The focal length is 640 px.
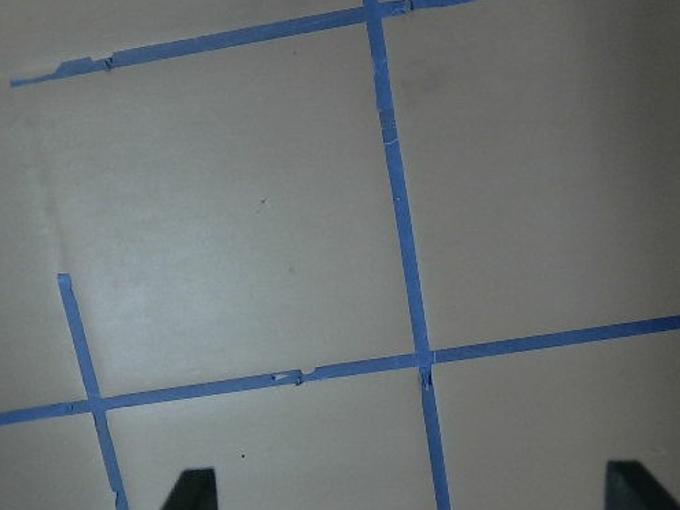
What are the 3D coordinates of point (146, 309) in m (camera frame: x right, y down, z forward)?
(-0.139, 0.040, 0.465)

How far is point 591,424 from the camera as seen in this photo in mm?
458

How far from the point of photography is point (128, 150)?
442 mm

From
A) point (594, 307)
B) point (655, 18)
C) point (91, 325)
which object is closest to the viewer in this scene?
point (655, 18)

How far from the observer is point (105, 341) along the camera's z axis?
1.549ft

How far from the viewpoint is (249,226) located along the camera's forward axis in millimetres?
447

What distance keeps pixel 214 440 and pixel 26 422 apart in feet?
0.472

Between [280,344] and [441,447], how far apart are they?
14.1 cm

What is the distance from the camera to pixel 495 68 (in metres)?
0.413

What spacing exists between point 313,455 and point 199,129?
250 millimetres

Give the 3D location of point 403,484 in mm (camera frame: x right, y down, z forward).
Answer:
(47, 172, 479)

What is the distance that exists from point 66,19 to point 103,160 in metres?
0.094

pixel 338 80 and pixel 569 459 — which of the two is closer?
pixel 338 80

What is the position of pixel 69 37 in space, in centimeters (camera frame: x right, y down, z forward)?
(-18.0, -14.5, 42.9)

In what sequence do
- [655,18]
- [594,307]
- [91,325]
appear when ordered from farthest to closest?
[91,325], [594,307], [655,18]

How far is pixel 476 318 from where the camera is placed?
44.9 centimetres

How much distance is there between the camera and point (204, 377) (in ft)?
1.550

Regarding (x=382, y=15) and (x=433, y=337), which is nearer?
(x=382, y=15)

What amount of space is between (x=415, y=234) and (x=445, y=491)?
0.196 meters

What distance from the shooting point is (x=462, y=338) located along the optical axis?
452 mm

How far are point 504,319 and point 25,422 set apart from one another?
0.365 m

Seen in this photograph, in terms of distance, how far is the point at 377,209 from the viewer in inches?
17.25

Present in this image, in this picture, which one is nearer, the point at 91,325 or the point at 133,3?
the point at 133,3
